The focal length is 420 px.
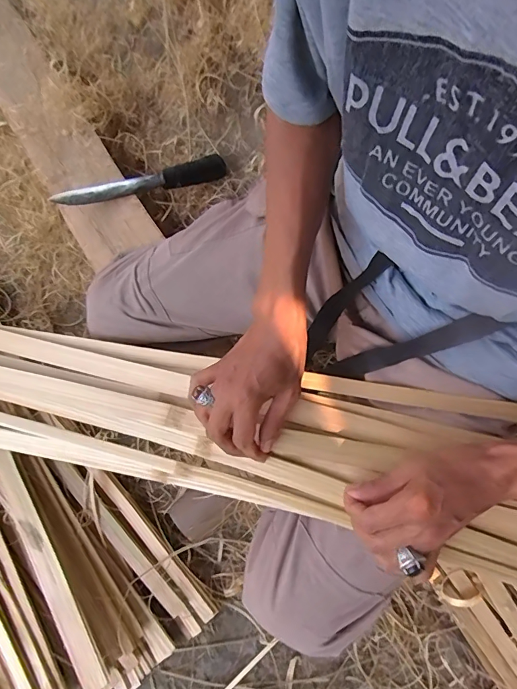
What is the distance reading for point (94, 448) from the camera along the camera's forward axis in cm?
50.1

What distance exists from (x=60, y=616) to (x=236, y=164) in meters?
0.798

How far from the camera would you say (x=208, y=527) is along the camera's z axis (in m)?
0.648

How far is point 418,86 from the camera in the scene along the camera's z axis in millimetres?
249

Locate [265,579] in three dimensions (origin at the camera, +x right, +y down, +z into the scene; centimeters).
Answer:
(0.7, 24.2, 43.2)

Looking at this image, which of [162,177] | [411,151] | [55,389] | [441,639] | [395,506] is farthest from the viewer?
[162,177]

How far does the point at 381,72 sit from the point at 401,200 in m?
0.089

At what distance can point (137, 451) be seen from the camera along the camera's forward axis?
48.6 cm

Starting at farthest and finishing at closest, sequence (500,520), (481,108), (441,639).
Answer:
1. (441,639)
2. (500,520)
3. (481,108)

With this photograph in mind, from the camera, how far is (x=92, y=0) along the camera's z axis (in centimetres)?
89.4

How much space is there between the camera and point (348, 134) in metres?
0.313

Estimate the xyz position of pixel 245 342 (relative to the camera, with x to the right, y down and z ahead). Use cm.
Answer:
(-1.3, -0.2, 41.3)

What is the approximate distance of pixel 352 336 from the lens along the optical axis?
1.532 ft

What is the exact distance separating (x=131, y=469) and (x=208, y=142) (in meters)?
0.645

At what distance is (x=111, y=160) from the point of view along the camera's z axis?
0.738 meters

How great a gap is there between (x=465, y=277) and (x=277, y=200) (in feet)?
0.593

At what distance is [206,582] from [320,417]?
0.386m

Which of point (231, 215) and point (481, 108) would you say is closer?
point (481, 108)

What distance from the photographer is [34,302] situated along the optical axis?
0.745 metres

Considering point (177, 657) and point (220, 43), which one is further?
point (220, 43)

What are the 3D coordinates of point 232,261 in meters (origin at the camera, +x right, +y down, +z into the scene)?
(-0.030, -0.098, 0.500)

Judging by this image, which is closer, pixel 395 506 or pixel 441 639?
pixel 395 506

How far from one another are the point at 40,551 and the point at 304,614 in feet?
1.264
